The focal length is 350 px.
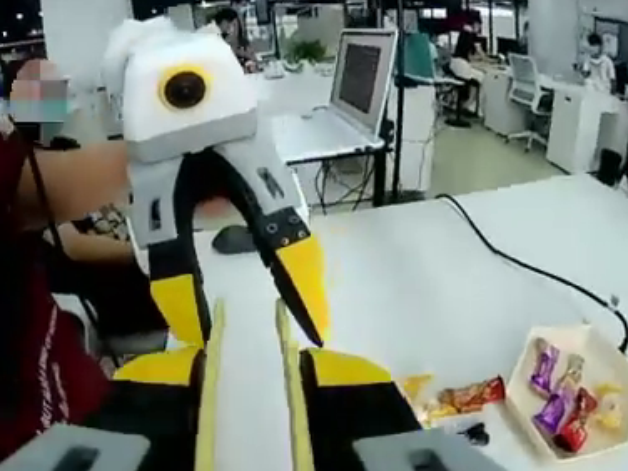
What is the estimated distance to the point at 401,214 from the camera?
2.395ft

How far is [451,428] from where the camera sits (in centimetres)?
32.5

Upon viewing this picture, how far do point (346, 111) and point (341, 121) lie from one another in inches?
1.27

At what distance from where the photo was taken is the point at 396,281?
55.0cm

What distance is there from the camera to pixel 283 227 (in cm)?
17.2

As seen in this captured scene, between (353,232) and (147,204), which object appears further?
(353,232)

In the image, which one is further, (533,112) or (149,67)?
(533,112)

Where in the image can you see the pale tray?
(565,420)

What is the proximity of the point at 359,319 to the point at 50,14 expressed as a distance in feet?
17.531

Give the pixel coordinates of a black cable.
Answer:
(523, 264)

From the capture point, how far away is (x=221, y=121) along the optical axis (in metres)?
0.184

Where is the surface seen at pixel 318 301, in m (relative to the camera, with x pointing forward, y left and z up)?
(0.154, -0.002, -0.029)

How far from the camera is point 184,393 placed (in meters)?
0.078

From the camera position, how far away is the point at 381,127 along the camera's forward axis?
2.884ft

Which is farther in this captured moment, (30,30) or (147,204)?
(30,30)

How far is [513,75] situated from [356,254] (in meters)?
3.634

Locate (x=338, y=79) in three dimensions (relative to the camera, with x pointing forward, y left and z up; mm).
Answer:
(935, -80, 441)

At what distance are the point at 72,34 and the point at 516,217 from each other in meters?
5.125

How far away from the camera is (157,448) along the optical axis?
0.056m
